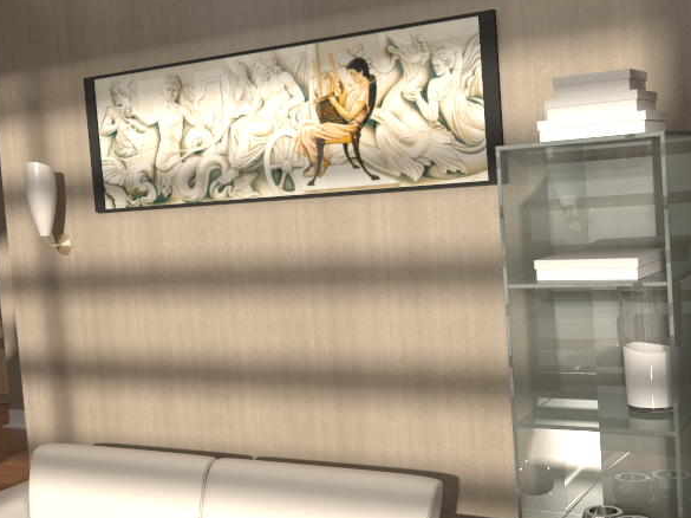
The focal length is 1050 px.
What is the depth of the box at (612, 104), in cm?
238.9
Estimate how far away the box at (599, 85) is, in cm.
238.4
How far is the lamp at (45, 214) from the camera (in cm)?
388.5
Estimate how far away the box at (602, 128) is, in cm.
239.0
